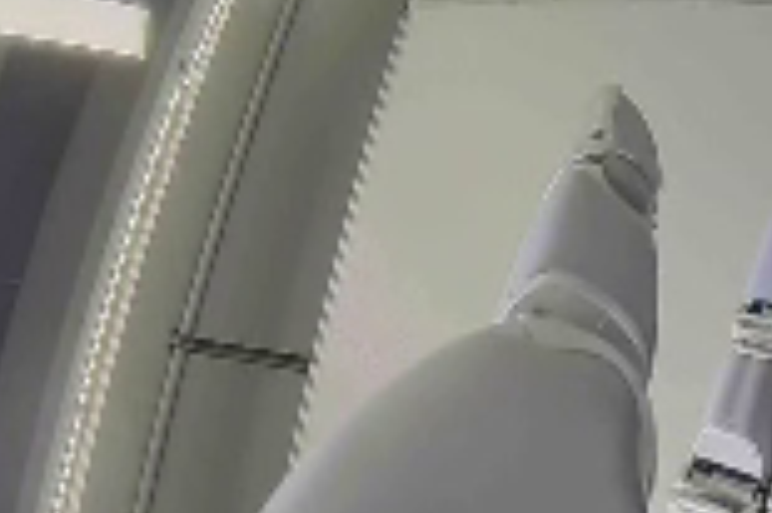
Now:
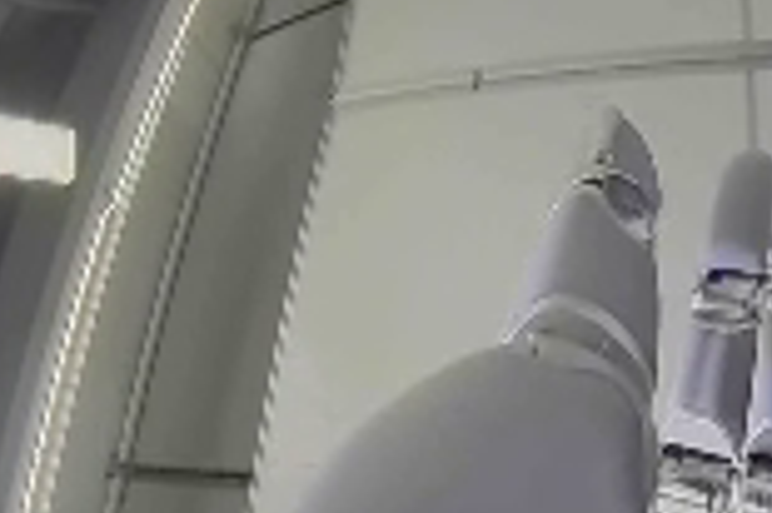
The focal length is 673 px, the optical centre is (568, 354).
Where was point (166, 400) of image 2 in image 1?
[231, 279]
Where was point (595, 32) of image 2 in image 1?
out of view
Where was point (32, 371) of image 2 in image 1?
[97, 242]
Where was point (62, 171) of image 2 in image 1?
[136, 47]
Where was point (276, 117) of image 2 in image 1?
[354, 5]
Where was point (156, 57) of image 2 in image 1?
out of view
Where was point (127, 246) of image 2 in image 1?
[197, 124]
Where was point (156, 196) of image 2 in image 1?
[229, 76]
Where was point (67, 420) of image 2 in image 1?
[130, 293]
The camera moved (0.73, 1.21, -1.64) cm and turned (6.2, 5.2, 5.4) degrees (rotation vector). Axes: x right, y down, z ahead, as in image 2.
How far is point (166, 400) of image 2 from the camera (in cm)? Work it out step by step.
Match in image 1: (231, 279)
Lens distortion: too large to triangulate
Estimated depth ≈ 165.1 cm
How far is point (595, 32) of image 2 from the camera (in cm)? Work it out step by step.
Match in image 1: out of view, so can't triangulate
Estimated depth ≈ 116.2 cm
